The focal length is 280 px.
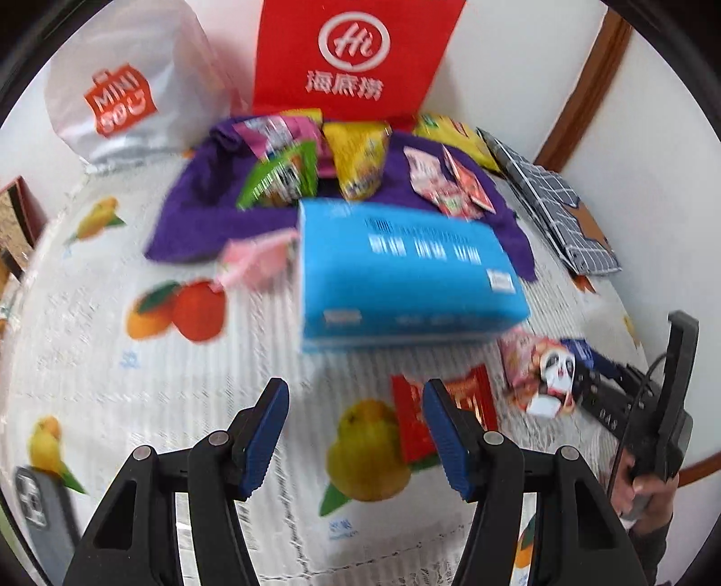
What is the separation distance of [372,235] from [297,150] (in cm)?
10.1

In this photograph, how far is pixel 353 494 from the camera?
13.2 cm

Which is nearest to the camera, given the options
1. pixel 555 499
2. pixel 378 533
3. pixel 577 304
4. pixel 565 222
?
pixel 555 499

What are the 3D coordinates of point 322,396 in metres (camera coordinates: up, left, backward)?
(-0.051, 0.020, -0.162)

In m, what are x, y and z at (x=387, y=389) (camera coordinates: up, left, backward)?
(-0.049, -0.021, -0.173)

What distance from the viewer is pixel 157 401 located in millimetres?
133

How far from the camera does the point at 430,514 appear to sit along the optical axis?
131 mm

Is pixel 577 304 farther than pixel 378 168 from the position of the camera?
Yes

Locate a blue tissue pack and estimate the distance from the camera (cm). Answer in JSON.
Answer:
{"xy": [397, 279], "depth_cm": 14.5}

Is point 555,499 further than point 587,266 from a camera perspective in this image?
No

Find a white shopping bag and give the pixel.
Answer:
[121,86]

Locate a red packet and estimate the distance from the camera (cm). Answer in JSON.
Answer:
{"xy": [408, 423], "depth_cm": 15.3}

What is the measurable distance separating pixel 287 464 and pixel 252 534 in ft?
0.161

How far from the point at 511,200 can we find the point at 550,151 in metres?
0.354

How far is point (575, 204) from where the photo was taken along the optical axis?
424 mm

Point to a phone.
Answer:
(35, 500)

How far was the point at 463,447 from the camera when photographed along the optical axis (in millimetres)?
70

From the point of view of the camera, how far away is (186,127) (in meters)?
0.231

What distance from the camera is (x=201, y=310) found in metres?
0.171

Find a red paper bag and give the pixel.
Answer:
[356,54]

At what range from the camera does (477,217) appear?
0.277 metres

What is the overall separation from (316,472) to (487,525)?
115mm
